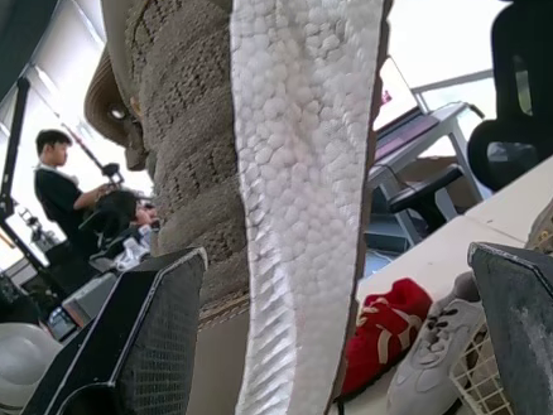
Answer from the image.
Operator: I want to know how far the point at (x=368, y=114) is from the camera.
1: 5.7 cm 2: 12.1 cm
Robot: 2
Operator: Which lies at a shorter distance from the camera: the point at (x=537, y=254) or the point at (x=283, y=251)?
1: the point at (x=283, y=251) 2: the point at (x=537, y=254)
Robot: 2
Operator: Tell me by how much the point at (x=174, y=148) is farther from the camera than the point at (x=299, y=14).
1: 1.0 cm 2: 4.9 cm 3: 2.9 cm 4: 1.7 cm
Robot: 3
